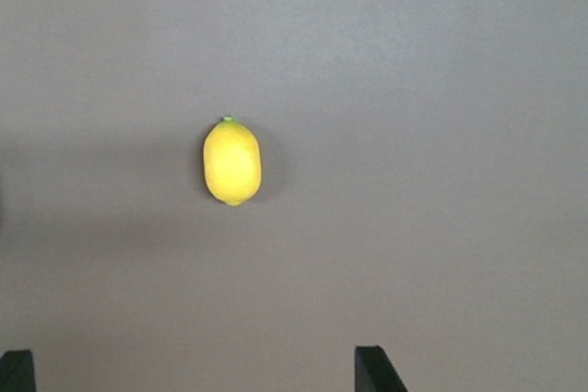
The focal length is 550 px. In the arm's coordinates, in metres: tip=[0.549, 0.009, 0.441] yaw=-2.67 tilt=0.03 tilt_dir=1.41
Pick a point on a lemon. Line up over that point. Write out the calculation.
Lemon: at (233, 172)
Where the gripper would land: (223, 163)
Gap right in the picture ≈ 0.009 m
Gap up in the picture ≈ -0.008 m
Picture right, in the arm's axes = (cos(yaw), sin(yaw)) = (cos(-2.67), sin(-2.67)) = (-0.891, -0.454)
Picture up, in the arm's axes = (-sin(yaw), cos(yaw)) = (0.454, -0.891)
Move = gap right × picture right + gap up × picture up = 0.009 × (-0.891, -0.454) + (-0.008) × (0.454, -0.891) = (-0.012, 0.003) m
New position = tip + move = (0.549, 0.009) + (-0.012, 0.003) = (0.537, 0.012) m
Distance to move = √((-0.012)² + 0.003²) = 0.012 m
Lined up to begin with (within 0.02 m)? 0.012 < 0.02, so yes
